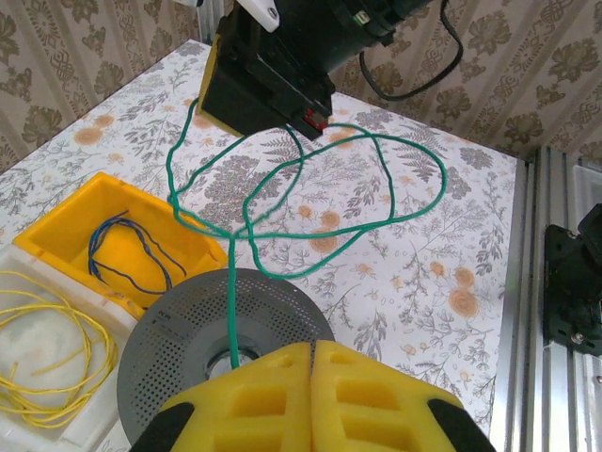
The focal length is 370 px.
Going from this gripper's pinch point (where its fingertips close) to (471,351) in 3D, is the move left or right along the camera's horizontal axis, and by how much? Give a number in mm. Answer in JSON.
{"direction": "right", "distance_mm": 202}

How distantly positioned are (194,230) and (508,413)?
40.9 cm

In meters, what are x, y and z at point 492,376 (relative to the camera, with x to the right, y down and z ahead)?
(0.221, 0.176, 0.427)

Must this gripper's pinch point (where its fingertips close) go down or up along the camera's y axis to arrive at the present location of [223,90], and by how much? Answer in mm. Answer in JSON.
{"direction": "up", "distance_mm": 115}

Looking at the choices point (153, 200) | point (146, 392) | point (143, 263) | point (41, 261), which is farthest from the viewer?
point (143, 263)

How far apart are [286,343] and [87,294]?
196 millimetres

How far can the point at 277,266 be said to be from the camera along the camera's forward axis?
1.571 feet

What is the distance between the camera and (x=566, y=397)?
422mm

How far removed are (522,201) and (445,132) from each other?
0.188m

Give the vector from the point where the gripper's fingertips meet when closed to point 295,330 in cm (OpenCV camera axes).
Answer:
(-1.0, 6.8, 26.8)

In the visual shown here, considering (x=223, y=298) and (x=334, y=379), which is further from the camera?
(x=223, y=298)

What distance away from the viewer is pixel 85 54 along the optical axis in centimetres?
55.9

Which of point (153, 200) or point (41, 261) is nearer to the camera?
point (41, 261)

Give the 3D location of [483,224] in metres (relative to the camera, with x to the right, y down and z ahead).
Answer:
(0.278, -0.003, 0.567)

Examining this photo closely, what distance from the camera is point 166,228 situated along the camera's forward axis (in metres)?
0.440

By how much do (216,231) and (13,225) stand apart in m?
0.257

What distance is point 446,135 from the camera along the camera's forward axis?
2.259 feet

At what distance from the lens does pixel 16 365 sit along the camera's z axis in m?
0.369

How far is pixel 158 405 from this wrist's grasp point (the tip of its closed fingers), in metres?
0.274

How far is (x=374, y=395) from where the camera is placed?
0.072 metres

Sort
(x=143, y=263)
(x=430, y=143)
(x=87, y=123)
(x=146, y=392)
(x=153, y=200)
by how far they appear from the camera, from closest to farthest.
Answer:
(x=146, y=392)
(x=153, y=200)
(x=143, y=263)
(x=87, y=123)
(x=430, y=143)

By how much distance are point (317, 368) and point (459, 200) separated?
0.577 metres

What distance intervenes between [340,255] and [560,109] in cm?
49.6

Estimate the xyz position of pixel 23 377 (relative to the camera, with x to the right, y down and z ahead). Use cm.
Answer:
(-28.2, 15.1, 36.4)

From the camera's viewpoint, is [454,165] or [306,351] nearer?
[306,351]

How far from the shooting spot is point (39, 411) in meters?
0.317

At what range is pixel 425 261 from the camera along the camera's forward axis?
20.18 inches
